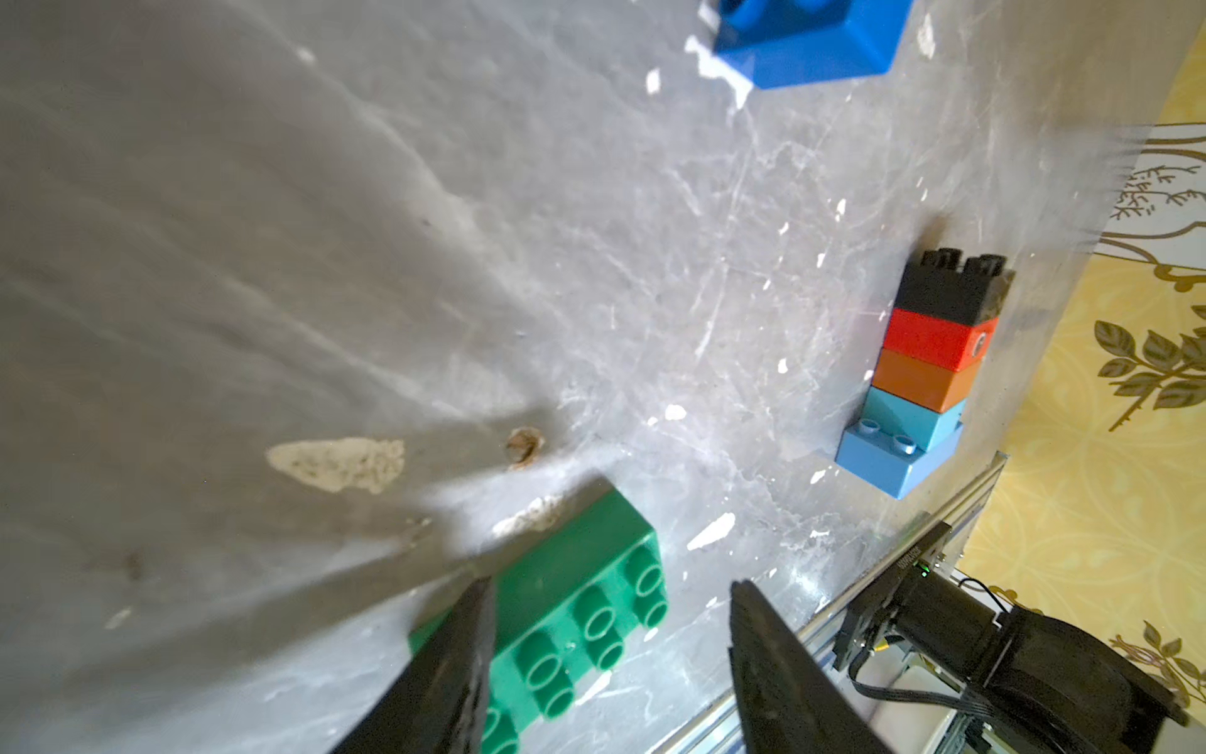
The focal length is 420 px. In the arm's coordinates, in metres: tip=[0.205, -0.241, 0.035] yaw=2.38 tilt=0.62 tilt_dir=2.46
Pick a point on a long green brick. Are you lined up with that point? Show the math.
Long green brick: at (573, 607)
Where the gripper would land, going straight down: (571, 557)
Error right in the picture ≈ -0.003 m
Error up in the picture ≈ -0.010 m
Picture right, in the arm's axes = (cos(yaw), sin(yaw)) = (cos(2.38), sin(2.38)) = (-0.724, 0.690)
Picture up, in the arm's axes = (-sin(yaw), cos(yaw)) = (-0.690, -0.724)
Move = error right * picture right + error up * picture up = -0.003 * (-0.724, 0.690) + (-0.010) * (-0.690, -0.724) = (0.009, 0.005) m
Target = tip + move = (0.205, -0.241) + (0.009, 0.005) = (0.214, -0.236) m
Length of the move = sqrt(0.009^2 + 0.005^2) = 0.010 m
Lined up (within 0.02 m)? 0.010 < 0.02, so yes
